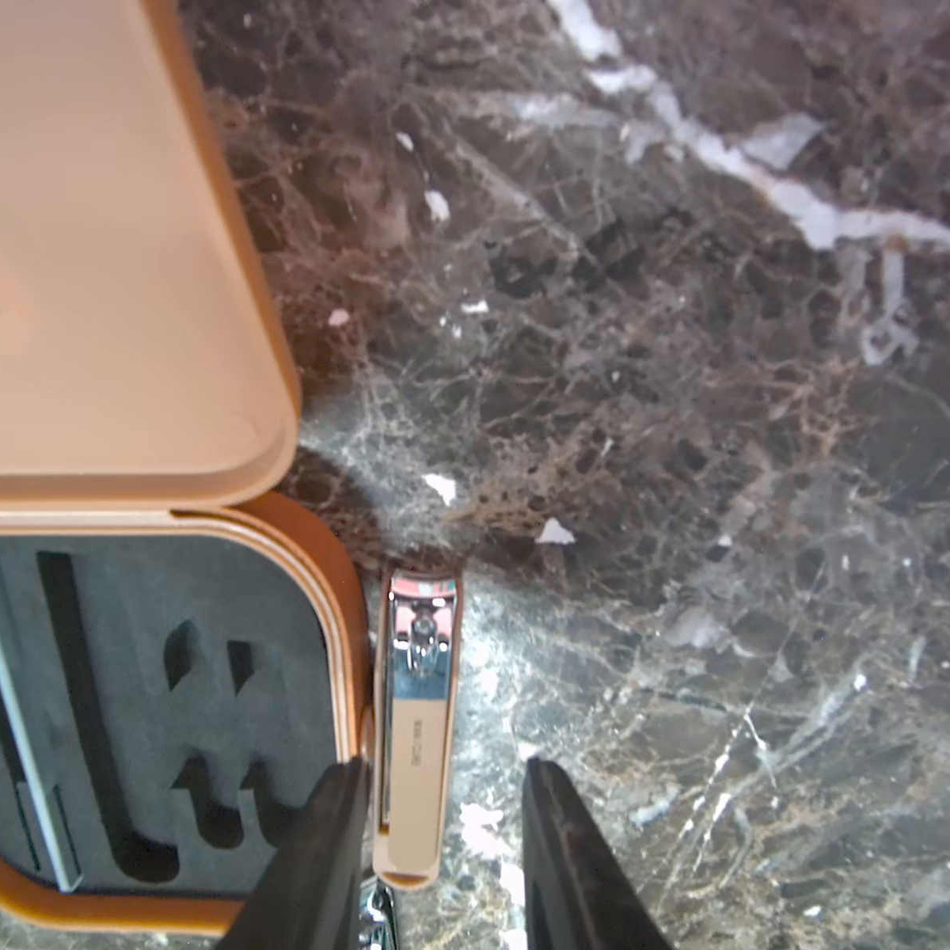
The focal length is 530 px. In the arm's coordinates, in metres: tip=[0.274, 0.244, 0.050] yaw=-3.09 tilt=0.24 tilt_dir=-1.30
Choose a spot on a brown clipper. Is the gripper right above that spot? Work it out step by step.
Brown clipper: at (418, 739)
Where the gripper would land: (448, 697)
Gap right in the picture ≈ -0.007 m
Gap up in the picture ≈ -0.011 m
Picture right, in the arm's axes = (cos(yaw), sin(yaw)) = (cos(-3.09), sin(-3.09)) = (-0.999, -0.052)
Picture up, in the arm's axes = (-sin(yaw), cos(yaw)) = (0.052, -0.999)
Move = gap right × picture right + gap up × picture up = -0.007 × (-0.999, -0.052) + (-0.011) × (0.052, -0.999) = (0.006, 0.011) m
Goal = tip + move = (0.274, 0.244) + (0.006, 0.011) = (0.280, 0.255) m
Length of the move = √(0.006² + 0.011²) = 0.013 m
Lined up (within 0.02 m)? 0.013 < 0.02, so yes
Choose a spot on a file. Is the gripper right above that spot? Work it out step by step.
File: at (23, 715)
Where the gripper would land: (448, 697)
Gap right in the picture ≈ -0.102 m
Gap up in the picture ≈ -0.008 m
Picture right, in the arm's axes = (cos(yaw), sin(yaw)) = (cos(-3.09), sin(-3.09)) = (-0.999, -0.052)
Picture up, in the arm's axes = (-sin(yaw), cos(yaw)) = (0.052, -0.999)
Move = gap right × picture right + gap up × picture up = -0.102 × (-0.999, -0.052) + (-0.008) × (0.052, -0.999) = (0.101, 0.013) m
Goal = tip + move = (0.274, 0.244) + (0.101, 0.013) = (0.375, 0.257) m
Length of the move = √(0.101² + 0.013²) = 0.102 m
Lined up (within 0.02 m)? 0.102 ≥ 0.02, so no
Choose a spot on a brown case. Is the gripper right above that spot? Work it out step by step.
Brown case: at (112, 708)
Where the gripper would land: (448, 697)
Gap right in the picture ≈ -0.080 m
Gap up in the picture ≈ -0.007 m
Picture right, in the arm's axes = (cos(yaw), sin(yaw)) = (cos(-3.09), sin(-3.09)) = (-0.999, -0.052)
Picture up, in the arm's axes = (-sin(yaw), cos(yaw)) = (0.052, -0.999)
Move = gap right × picture right + gap up × picture up = -0.080 × (-0.999, -0.052) + (-0.007) × (0.052, -0.999) = (0.080, 0.011) m
Goal = tip + move = (0.274, 0.244) + (0.080, 0.011) = (0.354, 0.255) m
Length of the move = √(0.080² + 0.011²) = 0.081 m
Lined up (within 0.02 m)? 0.081 ≥ 0.02, so no
